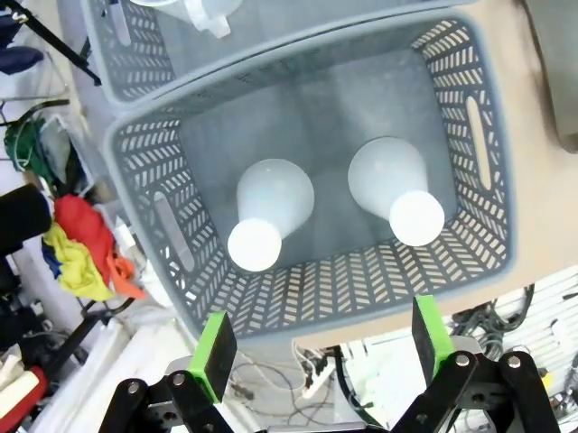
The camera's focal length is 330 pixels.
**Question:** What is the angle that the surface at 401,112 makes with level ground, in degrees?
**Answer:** 1°

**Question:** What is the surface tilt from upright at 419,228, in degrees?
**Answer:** 87°

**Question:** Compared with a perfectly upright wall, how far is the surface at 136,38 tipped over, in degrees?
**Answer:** 3°

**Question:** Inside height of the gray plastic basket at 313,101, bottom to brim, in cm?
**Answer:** 12 cm

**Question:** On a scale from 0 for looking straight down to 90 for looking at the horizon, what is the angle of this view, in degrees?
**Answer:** 20°

